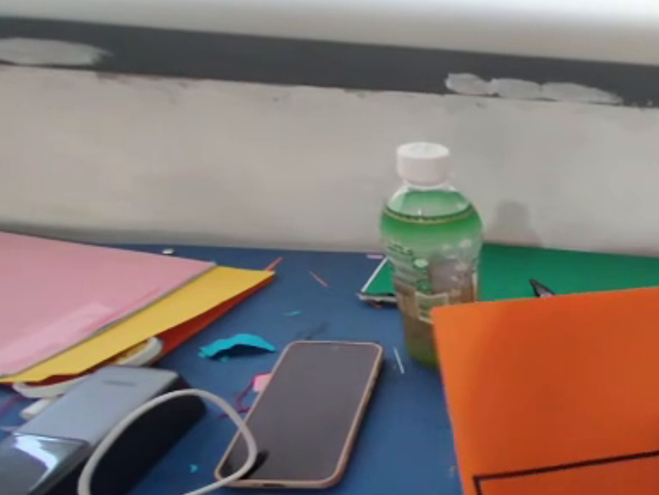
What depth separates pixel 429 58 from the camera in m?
0.54

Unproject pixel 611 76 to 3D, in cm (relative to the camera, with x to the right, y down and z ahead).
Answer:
(24.3, -21.0, 48.9)

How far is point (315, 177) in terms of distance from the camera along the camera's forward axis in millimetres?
627

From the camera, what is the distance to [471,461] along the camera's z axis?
0.16 metres

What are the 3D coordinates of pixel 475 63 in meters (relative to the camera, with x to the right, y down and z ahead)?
(0.128, -0.214, 0.527)

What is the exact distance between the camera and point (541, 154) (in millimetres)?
553

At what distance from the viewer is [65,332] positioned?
1.808ft

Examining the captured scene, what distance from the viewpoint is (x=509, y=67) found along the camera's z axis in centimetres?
51.6

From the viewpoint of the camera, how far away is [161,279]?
636mm

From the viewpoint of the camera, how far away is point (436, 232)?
344 mm

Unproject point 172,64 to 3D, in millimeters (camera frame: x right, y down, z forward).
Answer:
(-115, -198, 621)

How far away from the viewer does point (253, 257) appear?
0.67 metres
